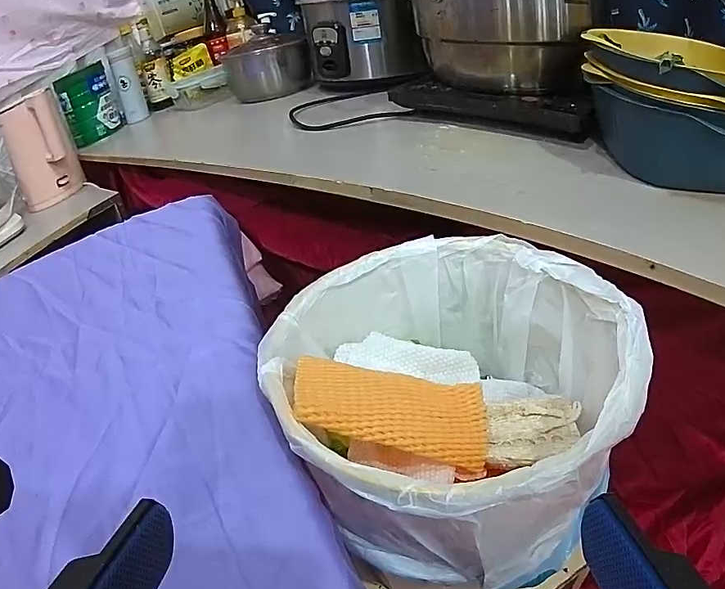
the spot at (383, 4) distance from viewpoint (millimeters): 760
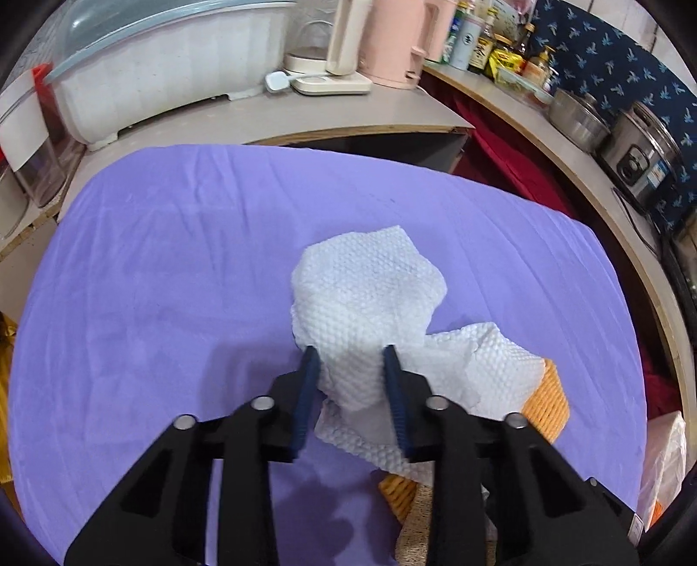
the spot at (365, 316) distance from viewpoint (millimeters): 128
